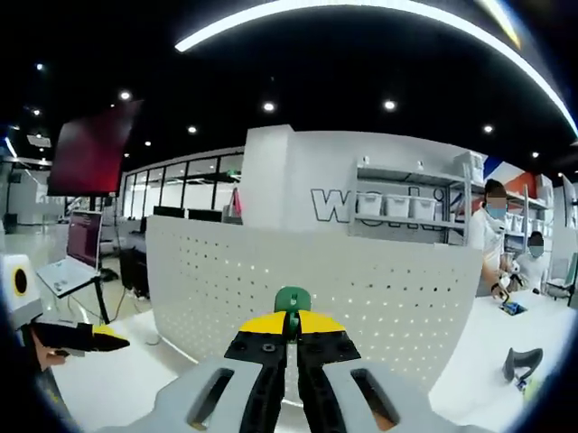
I need to know: is point 308,253 nearer the camera than point 356,229 is? (Y/N) -> Y.
I want to know how far point 437,260 is from the camera. Report lengths in centimeters. -> 21
How far does the camera sit from point 277,180? Report lengths in centimeters. -> 261
